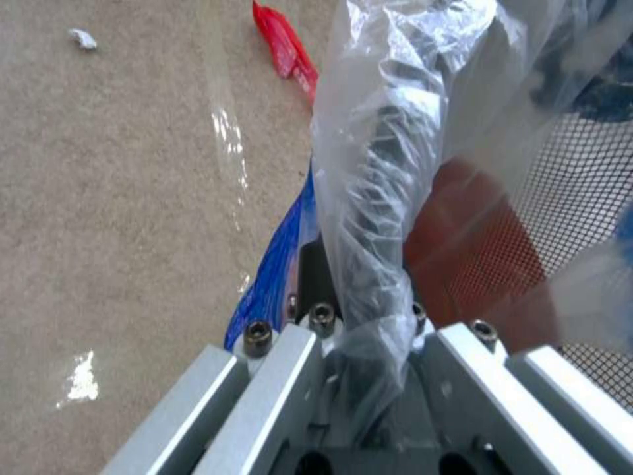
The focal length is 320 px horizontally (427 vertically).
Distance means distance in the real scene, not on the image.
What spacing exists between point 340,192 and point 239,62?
58.0 cm

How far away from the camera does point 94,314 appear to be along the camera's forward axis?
1.261ft

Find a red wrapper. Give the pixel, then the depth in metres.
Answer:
(287, 47), 0.608 metres

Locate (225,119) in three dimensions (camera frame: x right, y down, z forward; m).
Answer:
(-0.156, -0.151, 0.548)

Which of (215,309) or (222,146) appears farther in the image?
(222,146)

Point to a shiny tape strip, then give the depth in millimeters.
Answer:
(227, 141), 535 millimeters

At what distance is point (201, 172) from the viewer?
500mm

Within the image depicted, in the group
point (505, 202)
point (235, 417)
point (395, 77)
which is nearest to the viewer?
point (235, 417)

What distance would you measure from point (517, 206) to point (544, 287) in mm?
43

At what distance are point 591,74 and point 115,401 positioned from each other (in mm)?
455

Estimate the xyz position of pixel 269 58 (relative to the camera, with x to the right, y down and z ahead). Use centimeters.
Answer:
(-9.4, -26.6, 63.6)

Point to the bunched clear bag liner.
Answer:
(375, 198)

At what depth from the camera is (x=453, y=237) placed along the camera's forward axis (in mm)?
215

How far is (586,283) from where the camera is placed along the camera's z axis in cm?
18.6

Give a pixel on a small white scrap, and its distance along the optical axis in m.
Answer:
[82, 39], 0.495 m

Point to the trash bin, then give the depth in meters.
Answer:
(475,264), 0.216 meters

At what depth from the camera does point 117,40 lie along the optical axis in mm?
527

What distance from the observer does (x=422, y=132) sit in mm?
96

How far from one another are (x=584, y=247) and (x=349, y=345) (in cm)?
17.4

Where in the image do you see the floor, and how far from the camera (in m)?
(119, 198), 0.441 m

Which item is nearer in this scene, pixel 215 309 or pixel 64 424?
pixel 64 424

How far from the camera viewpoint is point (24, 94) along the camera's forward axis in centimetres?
44.5

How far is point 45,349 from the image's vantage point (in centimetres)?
35.6
